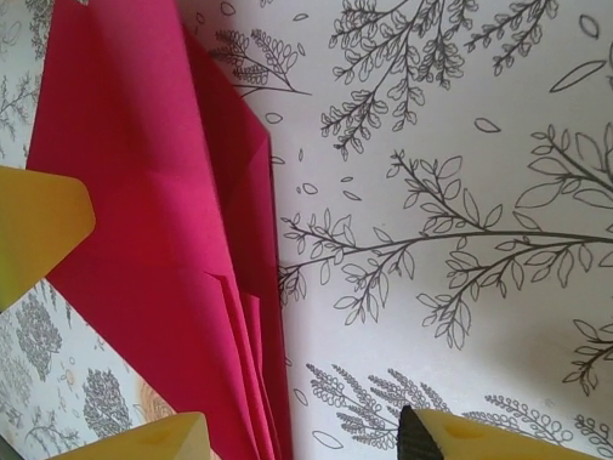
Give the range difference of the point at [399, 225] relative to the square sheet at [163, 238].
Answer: -0.044 m
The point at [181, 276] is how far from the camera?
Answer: 0.159 m
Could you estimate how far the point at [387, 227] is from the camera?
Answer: 0.119 m
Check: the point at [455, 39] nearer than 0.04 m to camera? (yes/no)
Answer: no
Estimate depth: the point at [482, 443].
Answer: 0.072 m
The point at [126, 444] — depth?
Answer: 0.073 m
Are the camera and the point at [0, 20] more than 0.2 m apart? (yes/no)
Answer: yes
